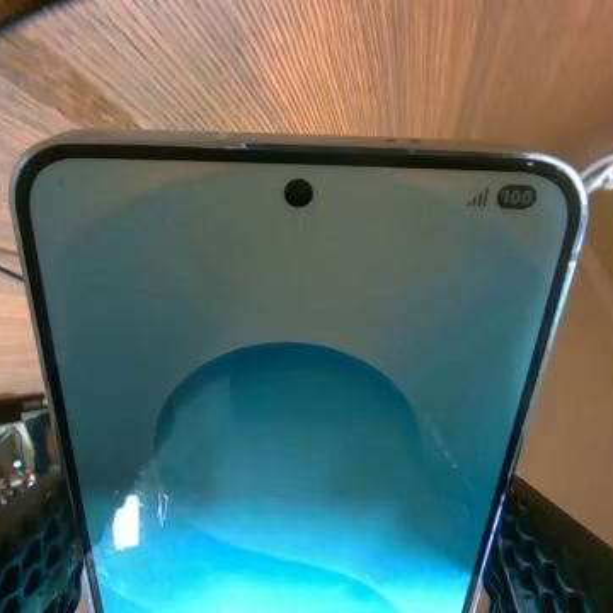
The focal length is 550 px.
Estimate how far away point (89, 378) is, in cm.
7.8
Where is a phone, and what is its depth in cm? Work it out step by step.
Position in the image: (297, 290)
Opposite edges: (45, 372), (540, 372)
Span in the image = 540 - 45 = 495 px
Real span ≈ 6.9 cm
Distance from the camera = focal length · real span / span in the image = 550 · 6.9 / 495 = 7.7 cm
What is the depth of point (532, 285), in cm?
7.1
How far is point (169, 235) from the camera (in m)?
0.07
